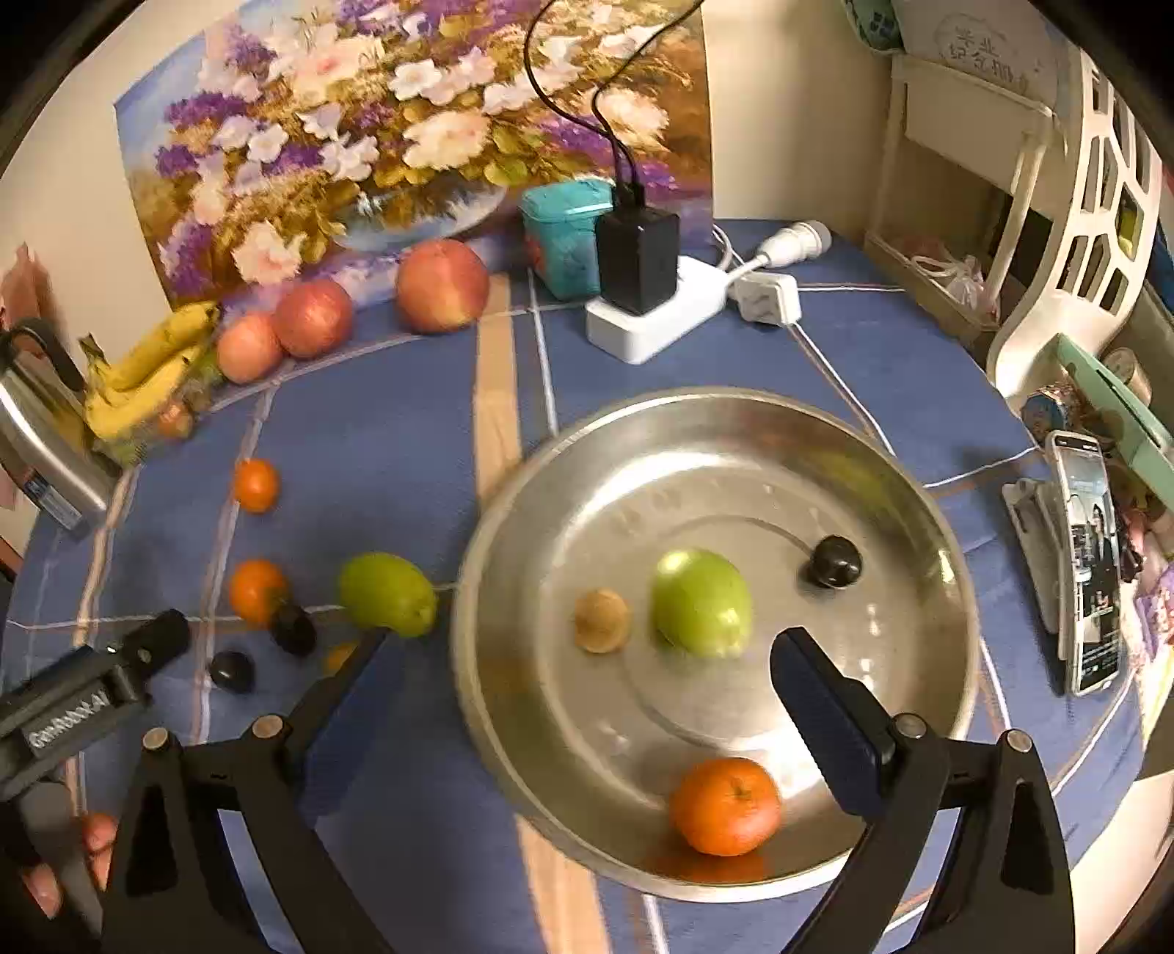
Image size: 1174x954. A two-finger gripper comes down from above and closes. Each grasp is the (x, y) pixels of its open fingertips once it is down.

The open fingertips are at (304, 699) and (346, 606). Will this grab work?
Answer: No

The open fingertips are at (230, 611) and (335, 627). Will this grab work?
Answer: Yes

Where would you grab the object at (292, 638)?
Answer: [[254, 642], [301, 577]]

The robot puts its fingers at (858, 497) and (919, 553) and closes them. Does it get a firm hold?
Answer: No

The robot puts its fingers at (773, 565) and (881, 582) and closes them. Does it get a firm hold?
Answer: Yes

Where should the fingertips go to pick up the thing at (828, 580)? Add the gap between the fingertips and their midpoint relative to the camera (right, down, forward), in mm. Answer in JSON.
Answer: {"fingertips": [[796, 537], [863, 604]], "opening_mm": 48, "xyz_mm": [119, 32, 194]}

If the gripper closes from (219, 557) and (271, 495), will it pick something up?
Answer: No

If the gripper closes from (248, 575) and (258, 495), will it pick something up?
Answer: No

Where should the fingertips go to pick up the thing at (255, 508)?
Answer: [[238, 525], [290, 463]]

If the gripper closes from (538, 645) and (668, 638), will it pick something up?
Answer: No

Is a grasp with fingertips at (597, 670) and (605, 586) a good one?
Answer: Yes

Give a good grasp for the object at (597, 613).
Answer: [[590, 681], [611, 576]]

